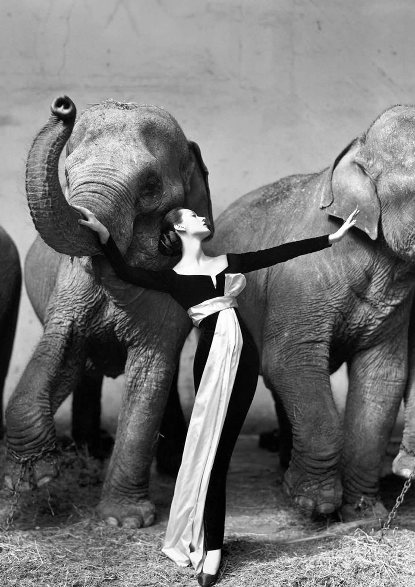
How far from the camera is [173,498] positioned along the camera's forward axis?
12.5 feet

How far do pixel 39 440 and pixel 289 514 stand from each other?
1.28 meters

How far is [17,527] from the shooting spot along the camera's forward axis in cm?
428

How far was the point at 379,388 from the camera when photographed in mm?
4633

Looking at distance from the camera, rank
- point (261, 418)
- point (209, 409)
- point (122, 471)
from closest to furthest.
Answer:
1. point (209, 409)
2. point (122, 471)
3. point (261, 418)

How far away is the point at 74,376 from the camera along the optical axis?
14.7 ft

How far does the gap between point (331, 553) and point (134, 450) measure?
0.99 meters

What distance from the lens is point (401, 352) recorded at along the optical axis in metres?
4.68

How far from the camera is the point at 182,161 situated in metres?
4.50

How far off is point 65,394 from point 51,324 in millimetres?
322

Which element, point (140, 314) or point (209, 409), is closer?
point (209, 409)

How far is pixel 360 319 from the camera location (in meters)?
4.52

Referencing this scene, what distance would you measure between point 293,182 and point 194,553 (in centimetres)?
213

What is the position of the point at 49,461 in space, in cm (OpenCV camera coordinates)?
(-67, 71, 416)

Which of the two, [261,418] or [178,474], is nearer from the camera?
[178,474]

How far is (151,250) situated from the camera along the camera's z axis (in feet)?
14.1

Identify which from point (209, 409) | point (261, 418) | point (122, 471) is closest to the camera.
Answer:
point (209, 409)

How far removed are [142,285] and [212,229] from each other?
0.86 m

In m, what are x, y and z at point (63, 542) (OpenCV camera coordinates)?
(-0.61, 1.05, 4.16)

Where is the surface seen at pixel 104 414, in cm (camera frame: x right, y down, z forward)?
(-68, 79, 646)

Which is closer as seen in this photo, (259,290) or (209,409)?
(209,409)

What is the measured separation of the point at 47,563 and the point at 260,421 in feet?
9.24

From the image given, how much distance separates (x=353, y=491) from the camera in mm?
4539
